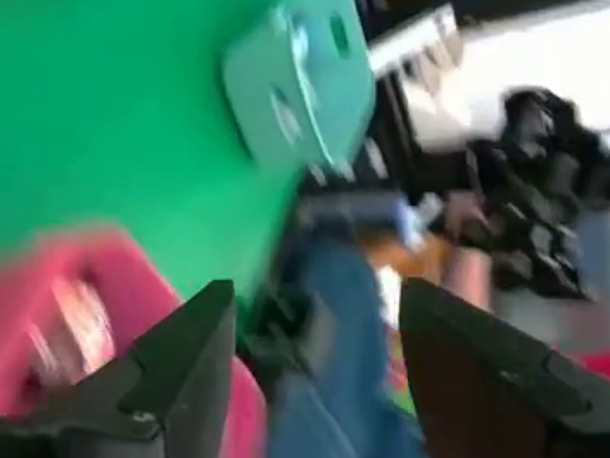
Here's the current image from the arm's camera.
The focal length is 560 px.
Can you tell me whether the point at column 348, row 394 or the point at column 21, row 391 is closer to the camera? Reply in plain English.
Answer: Closer: the point at column 21, row 391
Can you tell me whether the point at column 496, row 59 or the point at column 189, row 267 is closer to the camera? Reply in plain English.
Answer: Closer: the point at column 189, row 267
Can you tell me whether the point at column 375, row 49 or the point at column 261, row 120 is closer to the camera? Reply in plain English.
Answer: Closer: the point at column 261, row 120
